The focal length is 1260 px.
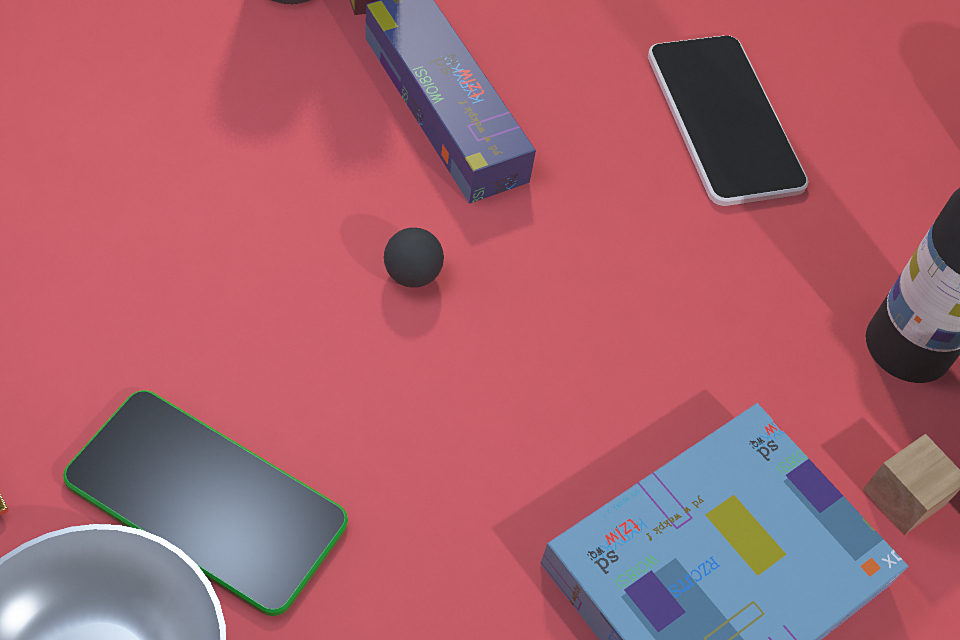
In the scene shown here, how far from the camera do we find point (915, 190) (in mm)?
934

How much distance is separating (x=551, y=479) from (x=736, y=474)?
112 millimetres

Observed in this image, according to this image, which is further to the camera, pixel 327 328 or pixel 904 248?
pixel 904 248

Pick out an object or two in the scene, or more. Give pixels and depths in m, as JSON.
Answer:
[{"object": "phone", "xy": [208, 500], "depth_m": 0.739}, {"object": "ball", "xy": [413, 257], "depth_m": 0.814}]

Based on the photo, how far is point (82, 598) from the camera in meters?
0.70

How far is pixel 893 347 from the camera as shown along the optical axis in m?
0.82

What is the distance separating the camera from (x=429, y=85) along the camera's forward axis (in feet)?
2.94

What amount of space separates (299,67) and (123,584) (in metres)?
0.42

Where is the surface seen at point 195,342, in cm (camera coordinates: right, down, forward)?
(-18.2, 1.4, 80.6)

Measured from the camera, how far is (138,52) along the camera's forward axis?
3.075 ft

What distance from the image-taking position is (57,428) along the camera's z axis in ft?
2.51

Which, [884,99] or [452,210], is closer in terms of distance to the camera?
[452,210]

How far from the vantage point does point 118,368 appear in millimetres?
791

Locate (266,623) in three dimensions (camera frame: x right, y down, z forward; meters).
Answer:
(-0.120, 0.171, 0.711)

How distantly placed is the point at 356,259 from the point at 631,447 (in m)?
0.22

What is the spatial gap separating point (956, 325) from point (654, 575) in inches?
9.90

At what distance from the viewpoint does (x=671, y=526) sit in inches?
28.79

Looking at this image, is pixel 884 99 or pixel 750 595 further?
pixel 884 99
